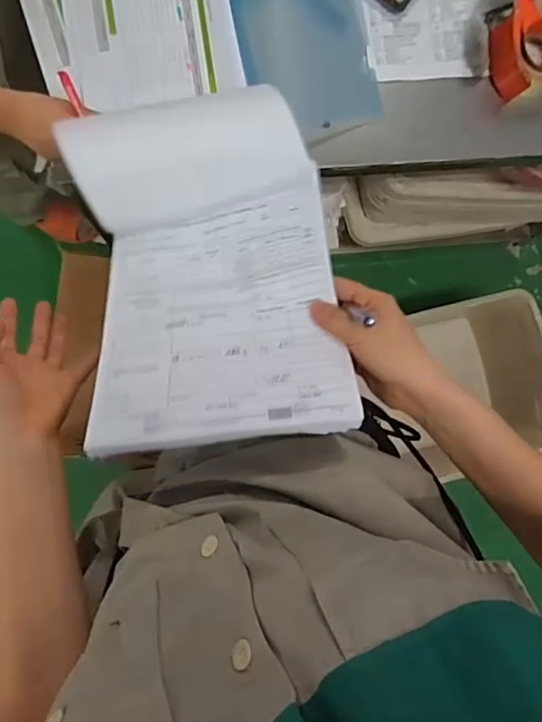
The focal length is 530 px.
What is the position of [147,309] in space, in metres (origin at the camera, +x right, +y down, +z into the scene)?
(-0.113, -0.047, 0.487)

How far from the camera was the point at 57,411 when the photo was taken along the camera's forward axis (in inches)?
18.70

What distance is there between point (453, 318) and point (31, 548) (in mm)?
1331

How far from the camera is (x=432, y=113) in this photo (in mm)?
892

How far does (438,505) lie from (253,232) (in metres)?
0.30

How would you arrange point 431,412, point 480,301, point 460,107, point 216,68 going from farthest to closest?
point 480,301, point 460,107, point 216,68, point 431,412

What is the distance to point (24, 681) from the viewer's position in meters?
0.38

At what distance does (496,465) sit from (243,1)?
0.77 m

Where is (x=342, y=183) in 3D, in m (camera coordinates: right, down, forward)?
(0.169, -0.417, 1.265)

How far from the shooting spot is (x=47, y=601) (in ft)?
1.34

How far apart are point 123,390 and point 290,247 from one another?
203 millimetres

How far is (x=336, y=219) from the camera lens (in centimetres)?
134.6

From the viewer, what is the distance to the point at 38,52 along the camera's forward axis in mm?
778

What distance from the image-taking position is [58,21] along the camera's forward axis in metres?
0.79

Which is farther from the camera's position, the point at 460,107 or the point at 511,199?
the point at 511,199

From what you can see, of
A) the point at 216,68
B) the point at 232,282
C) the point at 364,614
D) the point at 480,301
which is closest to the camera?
the point at 364,614

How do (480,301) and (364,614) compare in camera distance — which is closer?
(364,614)

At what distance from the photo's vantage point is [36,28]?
78.3cm

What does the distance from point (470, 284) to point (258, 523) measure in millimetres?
1500

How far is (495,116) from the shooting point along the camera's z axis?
2.878ft

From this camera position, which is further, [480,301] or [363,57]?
[480,301]

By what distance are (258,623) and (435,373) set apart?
0.23 m

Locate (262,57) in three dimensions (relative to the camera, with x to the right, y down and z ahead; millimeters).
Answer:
(-12, -447, 796)
